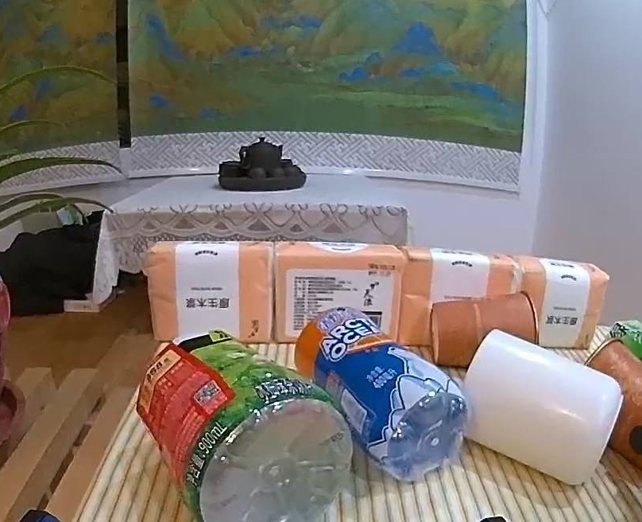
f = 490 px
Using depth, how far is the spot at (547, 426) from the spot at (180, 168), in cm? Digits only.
167.2
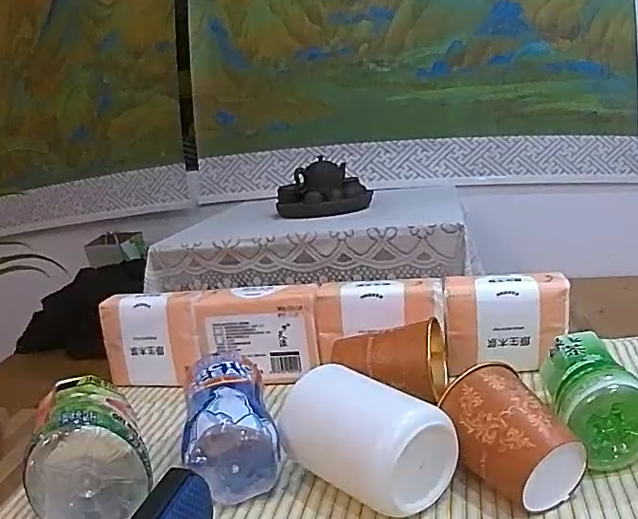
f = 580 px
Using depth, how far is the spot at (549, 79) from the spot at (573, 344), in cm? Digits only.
150.4
